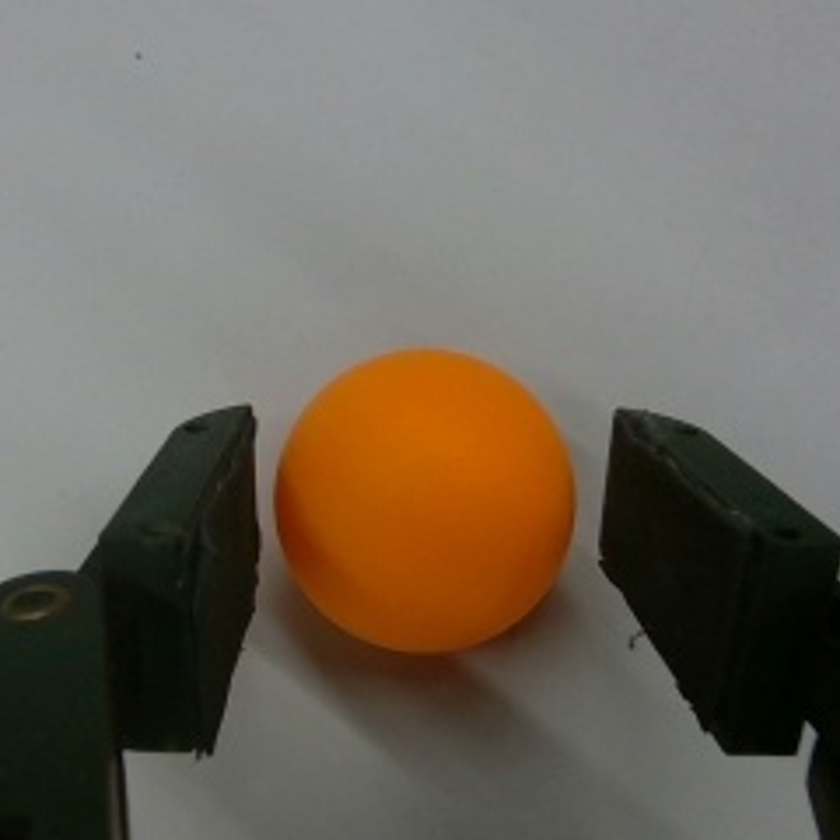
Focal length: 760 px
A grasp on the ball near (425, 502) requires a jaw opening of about 3.3 centimeters.
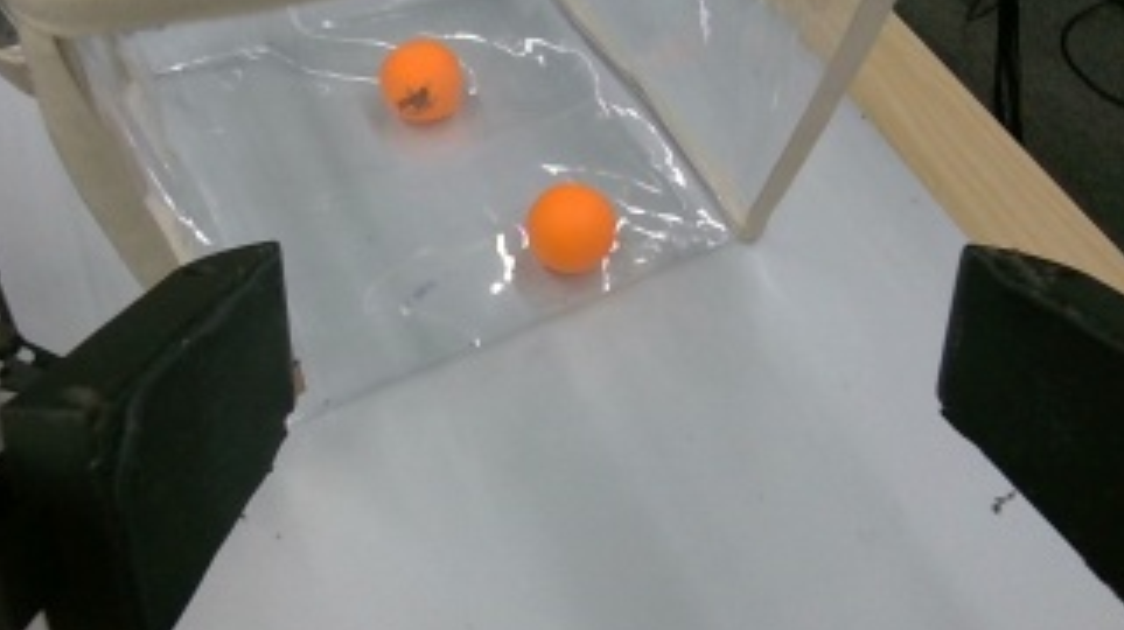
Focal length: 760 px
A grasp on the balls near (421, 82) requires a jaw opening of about 4.3 centimeters.
